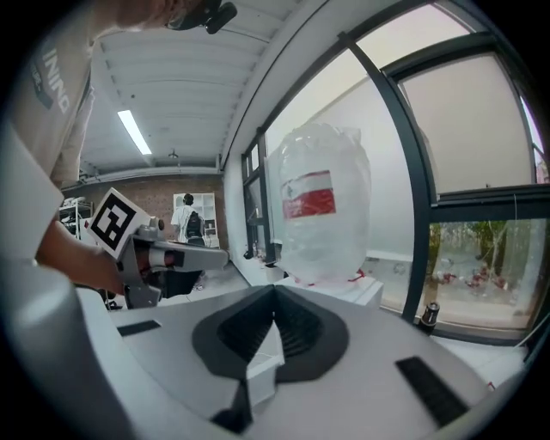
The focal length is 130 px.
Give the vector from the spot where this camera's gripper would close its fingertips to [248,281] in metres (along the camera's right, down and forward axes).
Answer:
(-0.466, 0.959, 1.922)

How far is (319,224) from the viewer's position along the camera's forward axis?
0.935 feet

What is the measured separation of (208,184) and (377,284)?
3.771 m

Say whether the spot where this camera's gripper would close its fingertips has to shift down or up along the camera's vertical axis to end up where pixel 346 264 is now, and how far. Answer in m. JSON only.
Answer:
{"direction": "down", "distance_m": 0.053}

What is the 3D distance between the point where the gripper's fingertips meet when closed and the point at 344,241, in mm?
233

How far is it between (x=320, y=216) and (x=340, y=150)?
0.171 metres

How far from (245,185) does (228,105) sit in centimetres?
149.0

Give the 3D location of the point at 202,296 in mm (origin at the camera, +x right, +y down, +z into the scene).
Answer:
(-1166, 1173, 1695)

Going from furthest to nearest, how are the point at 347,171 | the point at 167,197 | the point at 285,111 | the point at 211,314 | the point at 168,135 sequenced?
the point at 167,197, the point at 168,135, the point at 285,111, the point at 347,171, the point at 211,314

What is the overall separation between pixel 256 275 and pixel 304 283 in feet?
4.887

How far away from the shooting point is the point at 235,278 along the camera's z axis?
238.5cm

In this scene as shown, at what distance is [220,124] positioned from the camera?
190.8 centimetres

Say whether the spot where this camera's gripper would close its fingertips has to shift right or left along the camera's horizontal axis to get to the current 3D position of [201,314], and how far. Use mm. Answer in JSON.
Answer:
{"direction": "left", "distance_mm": 35}

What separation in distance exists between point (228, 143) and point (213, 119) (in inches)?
23.73

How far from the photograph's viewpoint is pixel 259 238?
7.576 feet

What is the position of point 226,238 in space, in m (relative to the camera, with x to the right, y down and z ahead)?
(-1.364, 0.471, 3.343)

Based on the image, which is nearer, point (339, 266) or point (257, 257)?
point (339, 266)

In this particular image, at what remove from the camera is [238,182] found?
264.3 centimetres

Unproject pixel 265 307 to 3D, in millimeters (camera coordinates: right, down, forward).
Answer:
(-9, 68, 91)

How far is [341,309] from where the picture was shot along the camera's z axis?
6.5cm

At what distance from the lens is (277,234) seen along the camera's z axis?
5.883 feet

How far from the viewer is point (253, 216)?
2.481m

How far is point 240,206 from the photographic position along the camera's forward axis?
2.652 meters

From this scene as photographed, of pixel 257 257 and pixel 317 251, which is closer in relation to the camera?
pixel 317 251

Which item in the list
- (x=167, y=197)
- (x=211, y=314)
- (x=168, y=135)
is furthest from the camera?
(x=167, y=197)

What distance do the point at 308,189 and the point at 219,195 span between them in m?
3.480

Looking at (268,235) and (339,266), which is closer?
(339,266)
